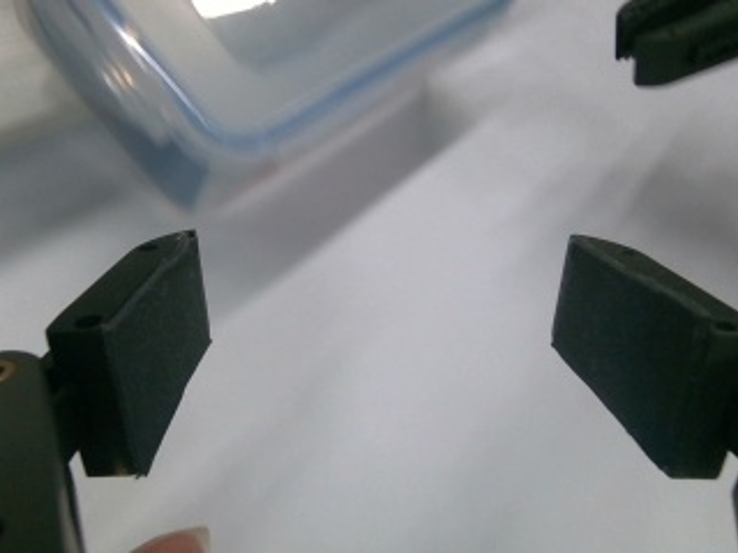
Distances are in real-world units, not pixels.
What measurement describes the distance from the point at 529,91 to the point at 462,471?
25.6cm

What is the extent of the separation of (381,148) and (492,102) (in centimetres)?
9.6

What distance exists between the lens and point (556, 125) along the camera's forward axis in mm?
324

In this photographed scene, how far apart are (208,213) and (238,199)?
15 millimetres

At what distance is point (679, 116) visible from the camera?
393 mm

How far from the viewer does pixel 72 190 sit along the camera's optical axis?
0.188 metres

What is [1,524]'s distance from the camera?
4.7cm

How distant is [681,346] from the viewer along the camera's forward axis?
0.079m

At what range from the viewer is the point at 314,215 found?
22.2 centimetres

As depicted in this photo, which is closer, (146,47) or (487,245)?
(146,47)

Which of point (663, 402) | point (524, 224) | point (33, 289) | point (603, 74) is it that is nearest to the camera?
point (663, 402)

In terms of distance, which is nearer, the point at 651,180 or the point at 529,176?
the point at 529,176

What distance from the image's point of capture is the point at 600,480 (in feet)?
0.643

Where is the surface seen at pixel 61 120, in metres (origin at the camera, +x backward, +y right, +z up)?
(-0.192, -0.123, 0.062)

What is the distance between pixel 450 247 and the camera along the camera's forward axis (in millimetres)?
238

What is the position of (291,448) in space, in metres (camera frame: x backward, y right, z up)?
(-0.164, -0.026, -0.057)

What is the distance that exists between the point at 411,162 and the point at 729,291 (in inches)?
7.82
